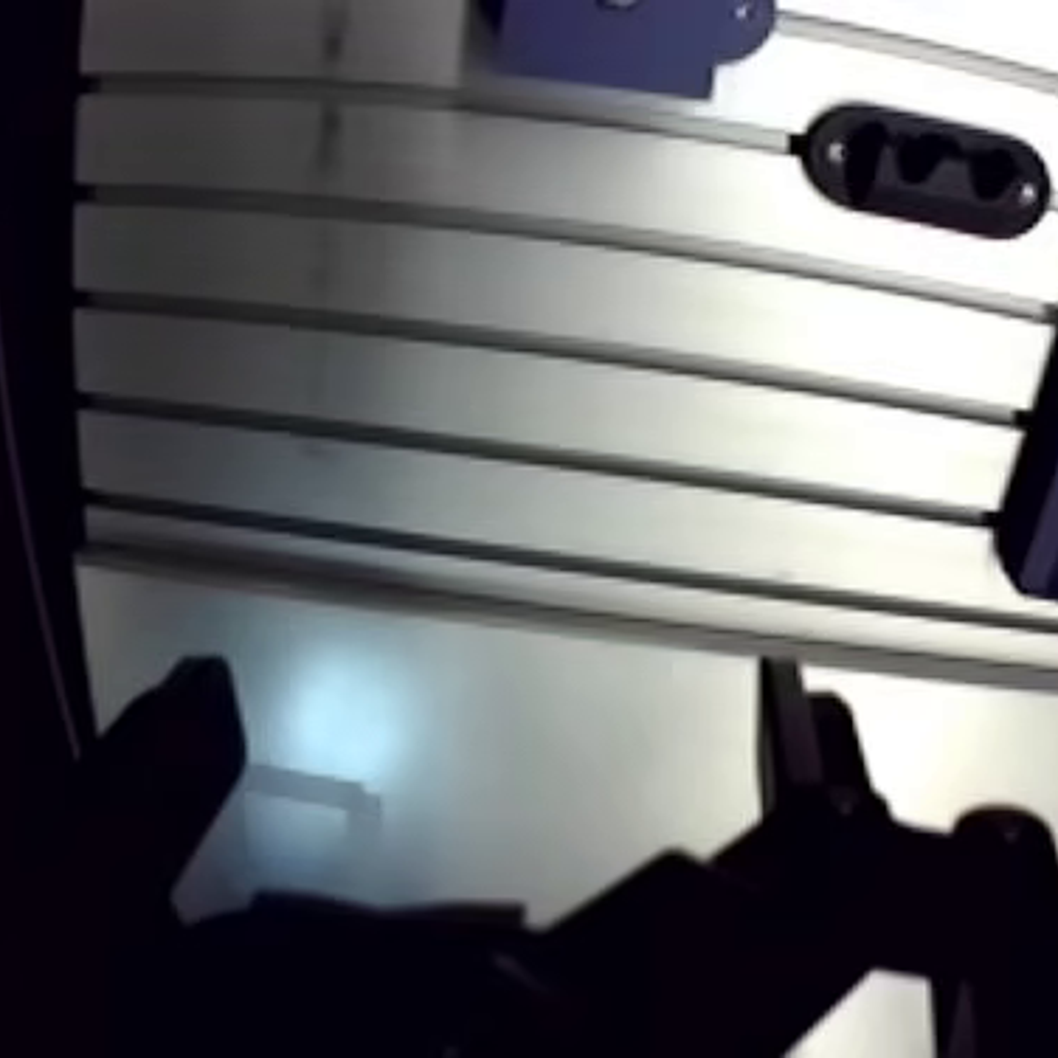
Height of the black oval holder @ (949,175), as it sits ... 4 centimetres.
